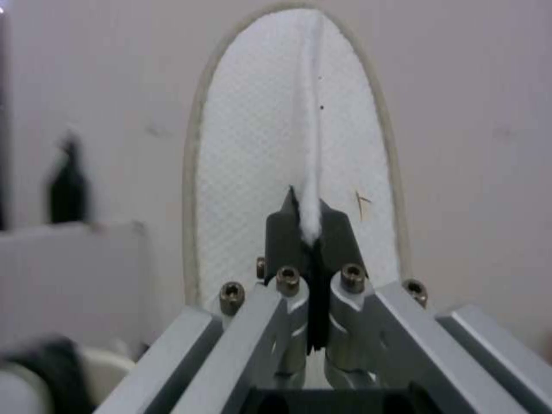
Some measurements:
**Where along the depth axis is the point at (485, 229), counting from the camera? Give it in inches.**
21.1 inches.

**Where along the depth axis is the point at (59, 317), counting from the camera? Give it in inches.**
30.9 inches.

**Where along the depth axis is the point at (499, 196), counting from the camera? Give it in inches.**
20.6 inches.

